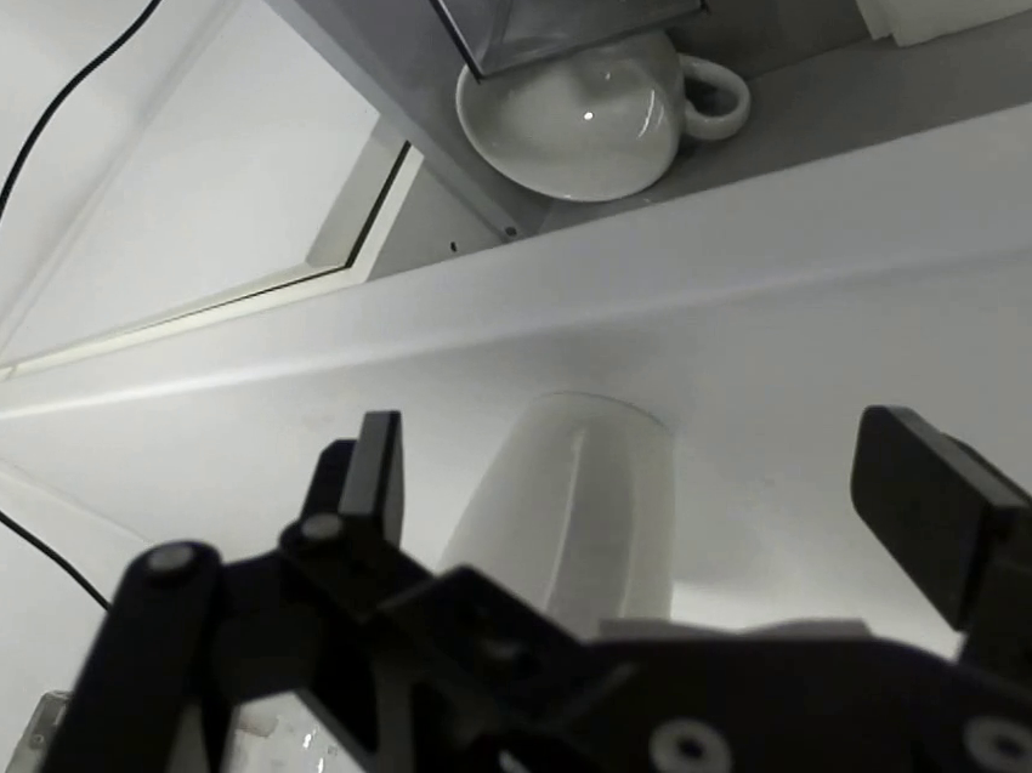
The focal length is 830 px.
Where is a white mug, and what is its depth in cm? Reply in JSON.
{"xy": [578, 121], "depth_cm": 38.6}
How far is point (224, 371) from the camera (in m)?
0.351
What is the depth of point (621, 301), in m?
0.205
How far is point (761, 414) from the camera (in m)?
0.220
